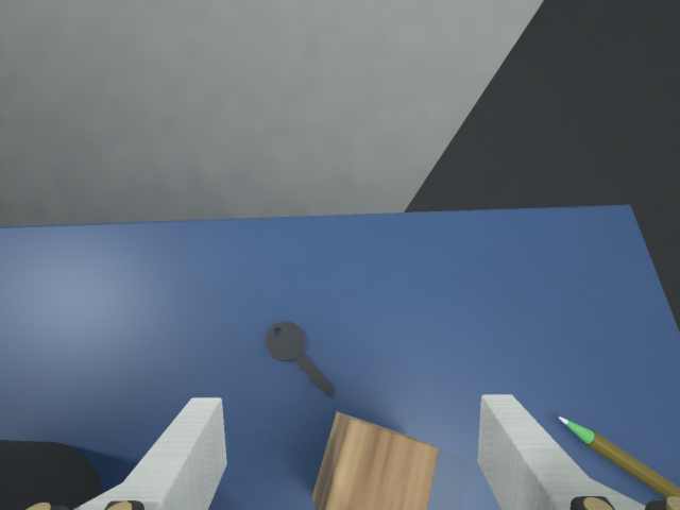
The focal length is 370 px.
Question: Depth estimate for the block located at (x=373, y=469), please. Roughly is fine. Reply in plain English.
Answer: Looking through the camera, the block located at (x=373, y=469) is about 140 mm away.

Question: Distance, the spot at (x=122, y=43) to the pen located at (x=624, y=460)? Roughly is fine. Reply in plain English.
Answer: Going straight from the spot at (x=122, y=43) to the pen located at (x=624, y=460) covers 469 mm.

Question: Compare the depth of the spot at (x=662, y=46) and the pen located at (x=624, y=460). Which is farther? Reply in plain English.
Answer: Of the spot at (x=662, y=46) and the pen located at (x=624, y=460), the one farther from the camera is the spot at (x=662, y=46).

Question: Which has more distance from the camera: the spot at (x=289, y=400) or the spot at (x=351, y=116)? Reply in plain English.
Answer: Between the spot at (x=351, y=116) and the spot at (x=289, y=400), the object deeper in the scene is the spot at (x=351, y=116).

